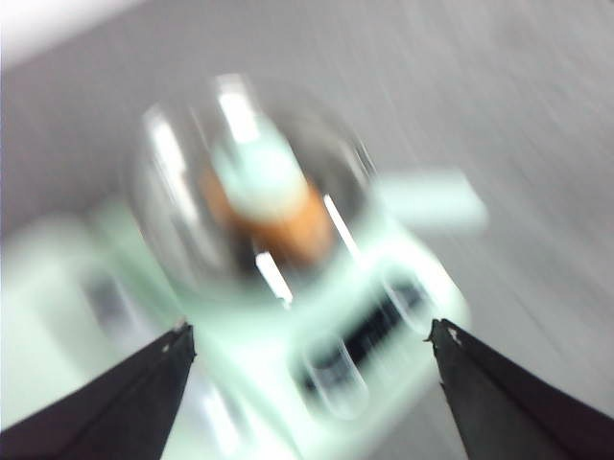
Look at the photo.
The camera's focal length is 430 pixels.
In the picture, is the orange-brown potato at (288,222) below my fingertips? No.
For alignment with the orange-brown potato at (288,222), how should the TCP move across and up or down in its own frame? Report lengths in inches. It's 0.7 inches to the left and 0.9 inches down.
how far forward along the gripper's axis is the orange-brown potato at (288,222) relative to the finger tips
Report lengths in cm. Approximately 15.9 centimeters.
